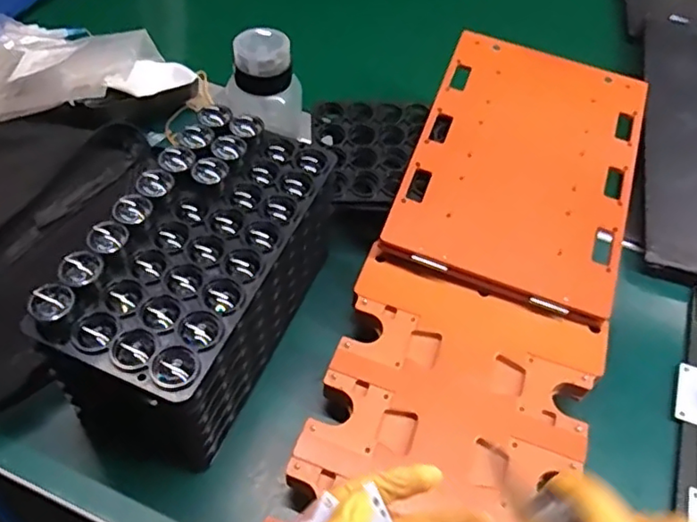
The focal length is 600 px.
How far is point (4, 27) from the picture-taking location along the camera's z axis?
0.587 m

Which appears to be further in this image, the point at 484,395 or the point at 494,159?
the point at 494,159

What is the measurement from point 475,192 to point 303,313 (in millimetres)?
155

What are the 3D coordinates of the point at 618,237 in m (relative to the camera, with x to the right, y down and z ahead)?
(0.192, -0.017, 0.437)

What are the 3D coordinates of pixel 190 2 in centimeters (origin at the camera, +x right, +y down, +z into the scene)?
(-25.4, -41.6, 94.9)

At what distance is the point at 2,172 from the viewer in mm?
451

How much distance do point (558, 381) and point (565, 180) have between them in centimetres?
15.5

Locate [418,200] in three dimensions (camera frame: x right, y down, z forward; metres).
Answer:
(0.051, -0.044, 0.440)

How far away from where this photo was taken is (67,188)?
0.447 meters

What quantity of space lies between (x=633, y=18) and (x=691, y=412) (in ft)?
1.567

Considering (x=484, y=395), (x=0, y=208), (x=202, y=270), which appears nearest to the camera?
(x=202, y=270)

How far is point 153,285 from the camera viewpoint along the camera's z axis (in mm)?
326

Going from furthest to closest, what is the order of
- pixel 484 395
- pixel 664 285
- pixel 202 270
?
pixel 664 285 > pixel 484 395 > pixel 202 270

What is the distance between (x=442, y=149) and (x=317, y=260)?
129mm

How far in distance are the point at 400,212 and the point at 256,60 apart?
0.158 meters

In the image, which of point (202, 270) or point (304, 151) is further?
point (304, 151)

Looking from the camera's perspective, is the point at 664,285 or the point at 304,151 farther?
the point at 664,285

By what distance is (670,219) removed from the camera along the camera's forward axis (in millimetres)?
515

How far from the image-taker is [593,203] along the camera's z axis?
447 millimetres

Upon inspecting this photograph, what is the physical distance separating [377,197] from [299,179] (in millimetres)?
85

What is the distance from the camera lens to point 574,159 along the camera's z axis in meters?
0.468

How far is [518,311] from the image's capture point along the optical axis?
1.359 feet

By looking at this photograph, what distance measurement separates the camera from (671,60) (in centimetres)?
62.9
